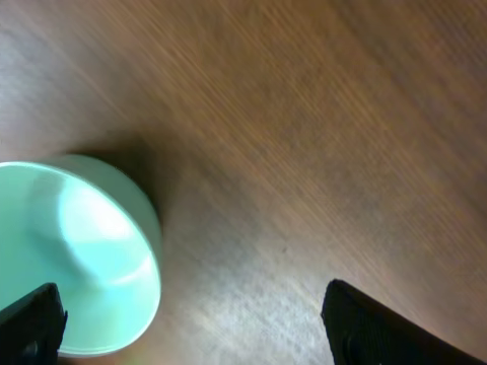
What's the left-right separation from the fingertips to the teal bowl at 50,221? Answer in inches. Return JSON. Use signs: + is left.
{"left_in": 3.8}

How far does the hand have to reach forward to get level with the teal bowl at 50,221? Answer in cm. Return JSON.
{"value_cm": 11.2}

